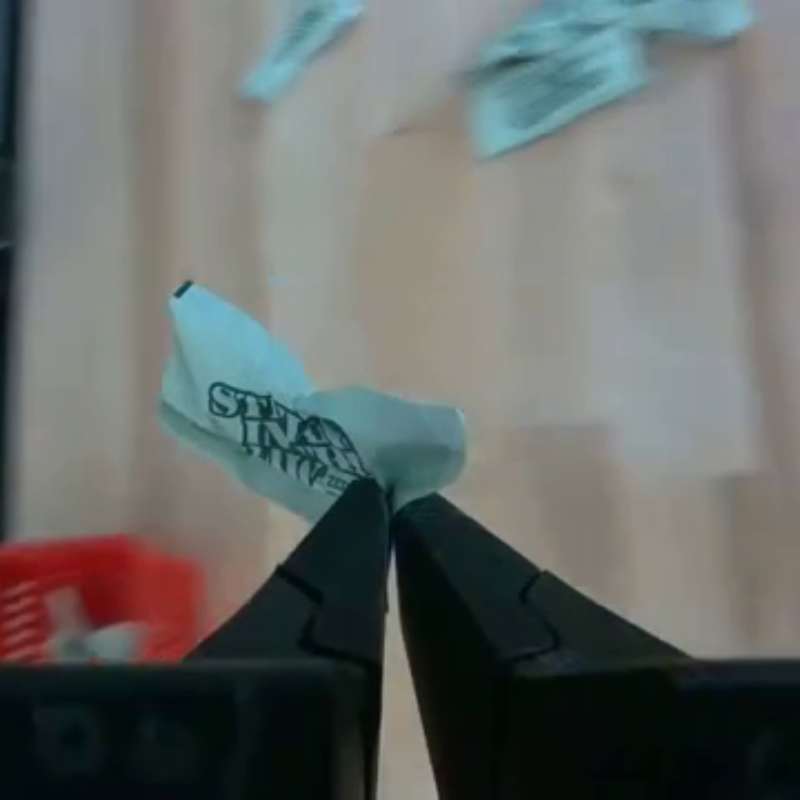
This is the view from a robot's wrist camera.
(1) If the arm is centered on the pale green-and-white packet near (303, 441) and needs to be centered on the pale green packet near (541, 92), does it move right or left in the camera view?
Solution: Right
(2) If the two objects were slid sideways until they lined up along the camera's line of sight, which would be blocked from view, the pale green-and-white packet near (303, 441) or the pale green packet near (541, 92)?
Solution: The pale green packet
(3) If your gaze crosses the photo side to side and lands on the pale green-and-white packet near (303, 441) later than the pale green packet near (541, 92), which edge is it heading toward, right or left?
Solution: Left
